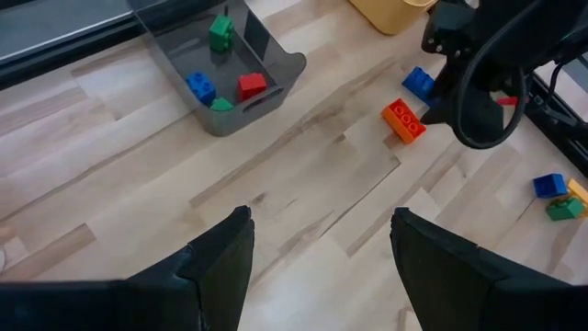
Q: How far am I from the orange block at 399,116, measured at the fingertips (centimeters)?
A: Around 37.3 centimetres to the orange block at 399,116.
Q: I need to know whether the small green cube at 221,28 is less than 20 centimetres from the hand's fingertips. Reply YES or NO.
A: NO
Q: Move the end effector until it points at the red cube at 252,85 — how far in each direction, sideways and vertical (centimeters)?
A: The offset is 6.8 centimetres left and 2.5 centimetres up.
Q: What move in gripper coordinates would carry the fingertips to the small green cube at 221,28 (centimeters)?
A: The TCP reaches the small green cube at 221,28 after a tool-frame translation of 11.0 centimetres left, 9.6 centimetres up and 33.5 centimetres forward.
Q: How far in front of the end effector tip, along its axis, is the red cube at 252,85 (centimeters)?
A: Something like 29.4 centimetres.
